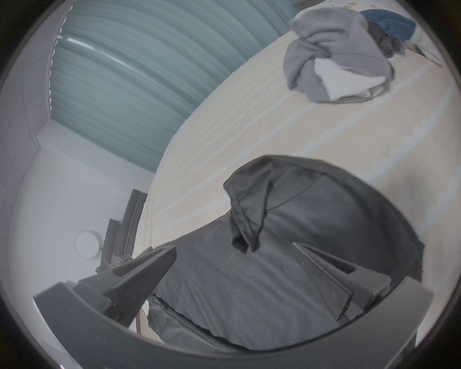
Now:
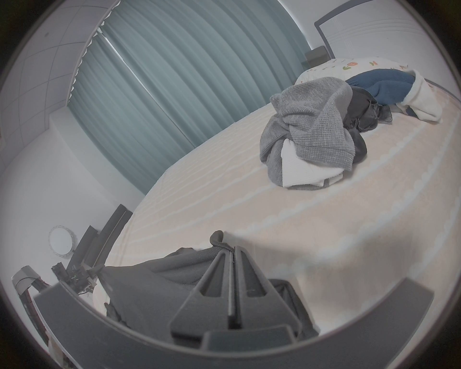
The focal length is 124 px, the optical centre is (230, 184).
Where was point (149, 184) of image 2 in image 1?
[156, 160]
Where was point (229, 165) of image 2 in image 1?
[248, 103]
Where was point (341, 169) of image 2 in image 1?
[384, 78]
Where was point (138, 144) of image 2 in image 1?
[134, 124]
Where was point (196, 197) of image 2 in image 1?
[219, 143]
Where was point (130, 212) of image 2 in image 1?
[145, 194]
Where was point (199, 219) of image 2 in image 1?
[234, 160]
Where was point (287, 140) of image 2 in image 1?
[317, 58]
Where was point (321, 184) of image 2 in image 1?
[368, 94]
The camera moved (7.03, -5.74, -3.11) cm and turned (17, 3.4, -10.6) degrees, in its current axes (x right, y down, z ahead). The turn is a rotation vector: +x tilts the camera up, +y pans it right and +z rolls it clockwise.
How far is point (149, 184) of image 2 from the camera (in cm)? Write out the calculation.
In image 1: (156, 160)
Lens distortion: too large to triangulate
Depth ≈ 207.2 cm
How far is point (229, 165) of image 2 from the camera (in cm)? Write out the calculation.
In image 1: (248, 103)
Lens distortion: too large to triangulate
Depth ≈ 41.9 cm
